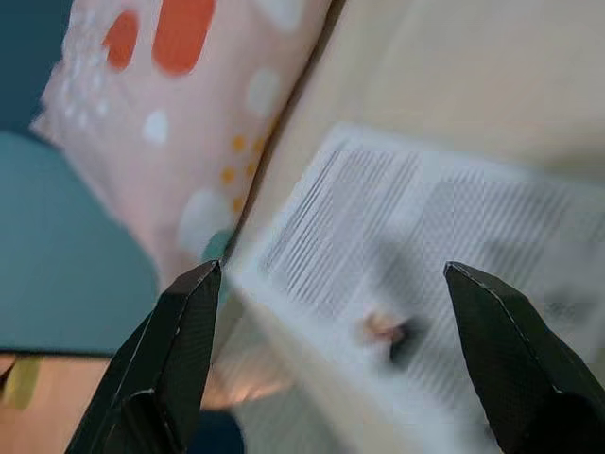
Input: What's the camera's distance to the spot at column 541, row 221? Measure in inches.
Output: That's 7.5 inches.
Input: Which is closest to the camera between the spot at column 196, row 291 and the spot at column 596, row 203?
Output: The nearer one is the spot at column 196, row 291.
Input: Find the depth of the spot at column 321, row 106. Measure in inches.
Output: 13.4 inches from the camera.
Input: Kindly provide the distance between the spot at column 504, row 328 and the spot at column 183, row 26. Measure in inches.
Output: 12.4 inches
Input: I'd like to know the distance between the spot at column 196, row 291 and the spot at column 373, row 148. Measure in inches.
Output: It comes to 8.8 inches.
Input: So which is further, the spot at column 504, row 328 or the spot at column 183, row 26?
Output: It's the spot at column 183, row 26.
